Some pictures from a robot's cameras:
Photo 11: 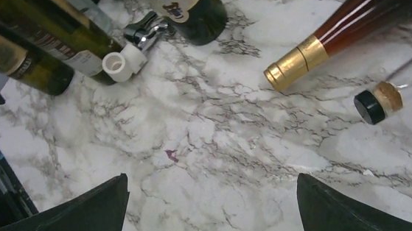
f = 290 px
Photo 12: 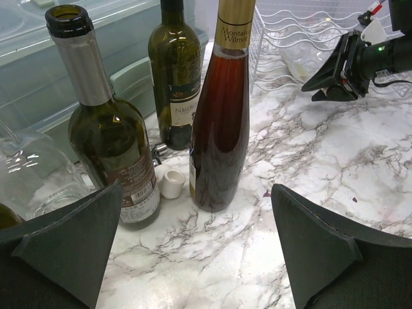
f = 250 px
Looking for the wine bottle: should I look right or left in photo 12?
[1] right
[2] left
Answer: 2
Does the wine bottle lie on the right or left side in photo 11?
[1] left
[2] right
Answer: 1
